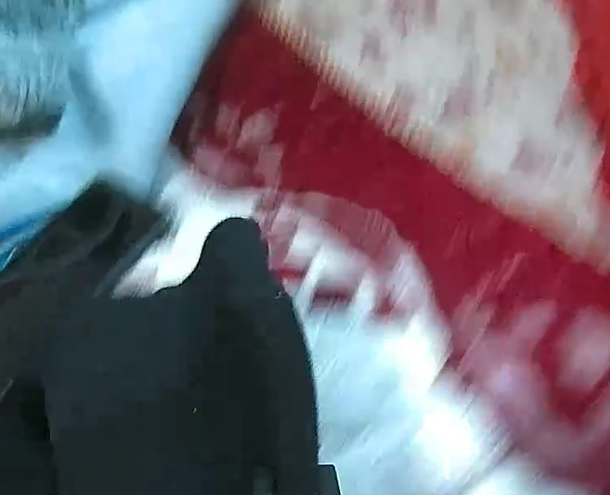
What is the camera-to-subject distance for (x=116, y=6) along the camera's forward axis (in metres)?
0.360

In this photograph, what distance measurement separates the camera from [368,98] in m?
0.429

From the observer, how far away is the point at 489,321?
21.5cm

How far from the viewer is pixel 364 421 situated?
0.184 metres

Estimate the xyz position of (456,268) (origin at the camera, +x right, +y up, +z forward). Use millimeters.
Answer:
(77, -9, 248)

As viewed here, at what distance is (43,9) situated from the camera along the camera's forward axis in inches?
11.79

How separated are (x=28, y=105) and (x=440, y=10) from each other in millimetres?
335

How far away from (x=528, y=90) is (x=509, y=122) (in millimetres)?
32

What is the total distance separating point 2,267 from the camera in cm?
28.0

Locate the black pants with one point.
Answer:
(150, 396)

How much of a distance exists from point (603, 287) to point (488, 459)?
0.122 meters

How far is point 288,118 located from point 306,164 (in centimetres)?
4.6

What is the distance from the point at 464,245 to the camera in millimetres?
263

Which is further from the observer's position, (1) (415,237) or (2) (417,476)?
(1) (415,237)

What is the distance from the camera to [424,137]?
42.3 cm

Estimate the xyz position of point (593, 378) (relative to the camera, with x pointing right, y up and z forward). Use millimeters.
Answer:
(121, -49, 181)

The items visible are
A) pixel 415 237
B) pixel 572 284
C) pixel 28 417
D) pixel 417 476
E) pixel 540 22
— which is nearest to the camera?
pixel 417 476

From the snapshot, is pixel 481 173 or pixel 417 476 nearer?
pixel 417 476
